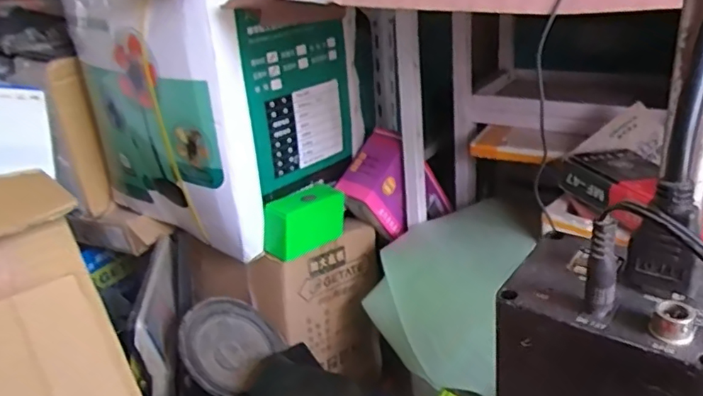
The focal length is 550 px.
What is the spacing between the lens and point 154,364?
3.165 ft

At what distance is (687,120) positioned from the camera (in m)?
0.16

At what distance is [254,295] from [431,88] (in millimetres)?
629

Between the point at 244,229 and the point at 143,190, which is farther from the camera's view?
the point at 143,190

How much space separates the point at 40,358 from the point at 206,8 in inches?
21.21

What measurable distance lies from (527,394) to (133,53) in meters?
0.90

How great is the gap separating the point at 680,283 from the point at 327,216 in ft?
2.96

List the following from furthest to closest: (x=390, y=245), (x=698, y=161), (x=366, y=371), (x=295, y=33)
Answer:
(x=366, y=371) > (x=390, y=245) > (x=295, y=33) > (x=698, y=161)

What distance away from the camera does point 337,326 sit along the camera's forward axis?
45.17 inches

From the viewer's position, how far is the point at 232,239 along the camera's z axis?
40.82 inches

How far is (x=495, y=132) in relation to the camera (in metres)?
1.19

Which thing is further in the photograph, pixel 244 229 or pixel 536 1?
pixel 244 229

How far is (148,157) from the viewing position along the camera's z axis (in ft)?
3.42

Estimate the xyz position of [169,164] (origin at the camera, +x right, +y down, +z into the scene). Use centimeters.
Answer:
(-33.2, -6.1, 99.9)

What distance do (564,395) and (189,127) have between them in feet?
2.71

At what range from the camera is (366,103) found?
1156 millimetres

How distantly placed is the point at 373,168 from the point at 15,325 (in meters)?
0.67

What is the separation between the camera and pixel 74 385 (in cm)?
74.9

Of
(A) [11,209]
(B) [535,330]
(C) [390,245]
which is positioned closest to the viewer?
(B) [535,330]

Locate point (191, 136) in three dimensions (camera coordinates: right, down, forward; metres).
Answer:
(-0.271, -0.105, 0.929)

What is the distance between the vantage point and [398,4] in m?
0.63

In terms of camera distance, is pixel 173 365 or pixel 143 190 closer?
pixel 173 365

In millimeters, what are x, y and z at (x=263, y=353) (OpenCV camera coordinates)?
(-172, 302, 1076)
